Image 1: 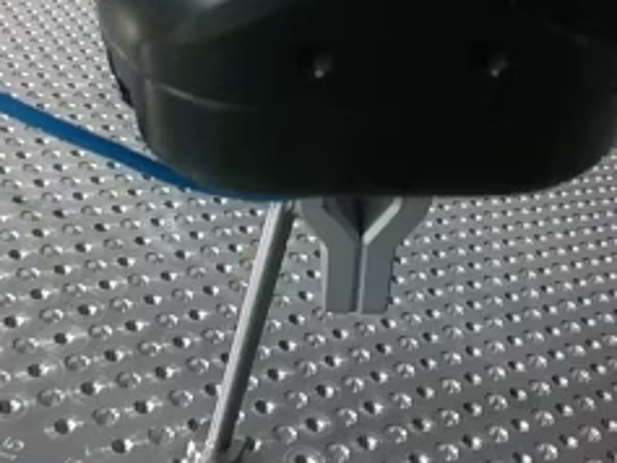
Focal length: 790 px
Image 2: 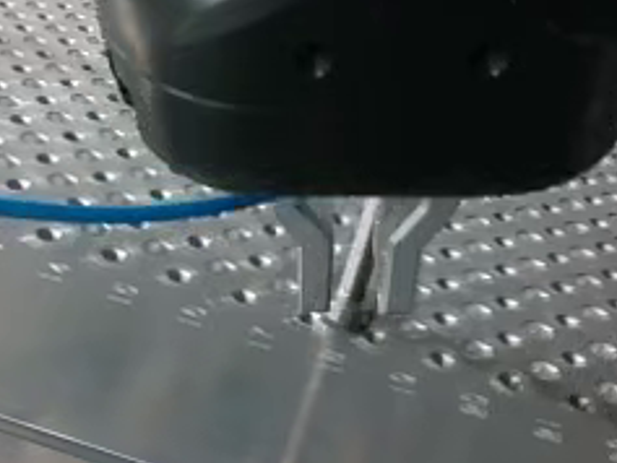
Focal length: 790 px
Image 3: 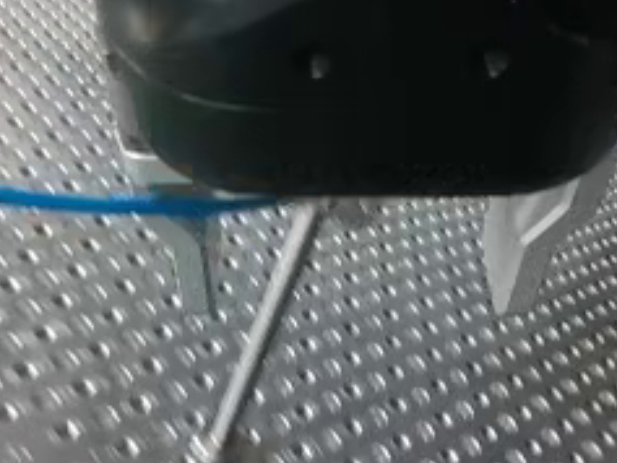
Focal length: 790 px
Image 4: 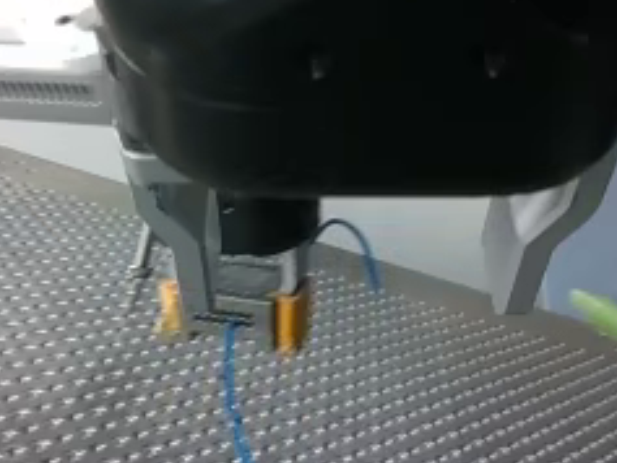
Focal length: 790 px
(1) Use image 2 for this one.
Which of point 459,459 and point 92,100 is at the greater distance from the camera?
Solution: Point 92,100
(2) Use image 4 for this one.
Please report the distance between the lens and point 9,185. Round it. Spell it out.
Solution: Seventy centimetres
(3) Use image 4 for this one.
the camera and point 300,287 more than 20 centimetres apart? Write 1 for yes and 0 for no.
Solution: 1
